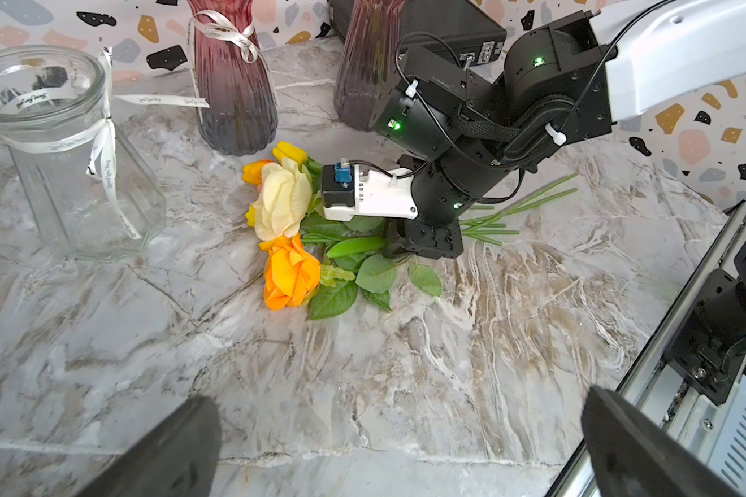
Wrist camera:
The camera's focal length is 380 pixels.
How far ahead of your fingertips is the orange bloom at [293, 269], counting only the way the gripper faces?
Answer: 24.8 cm along the approach axis.
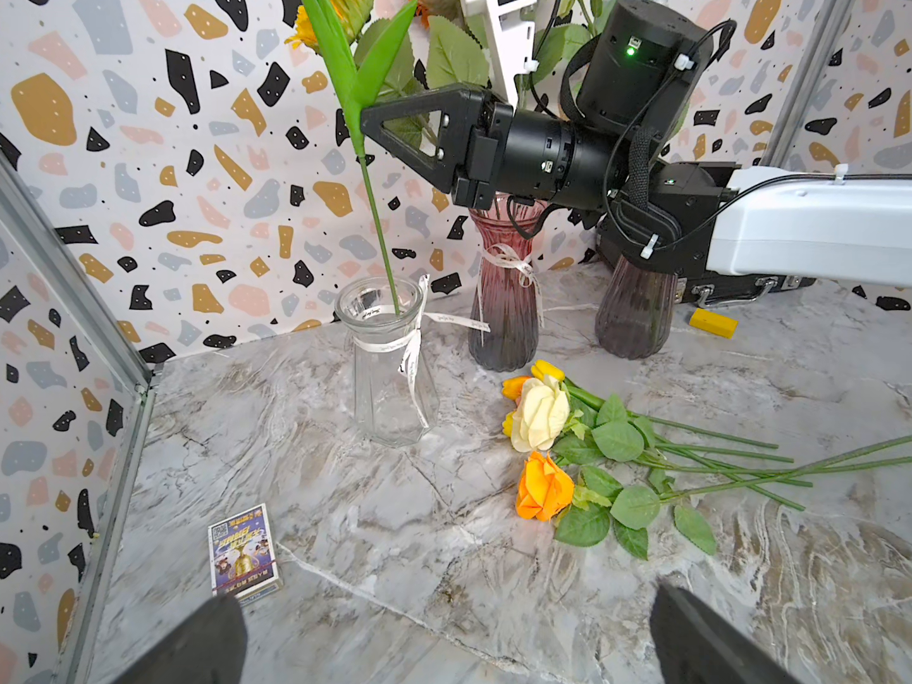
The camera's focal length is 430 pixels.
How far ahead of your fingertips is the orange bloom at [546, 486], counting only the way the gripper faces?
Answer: 28.0 cm along the approach axis.
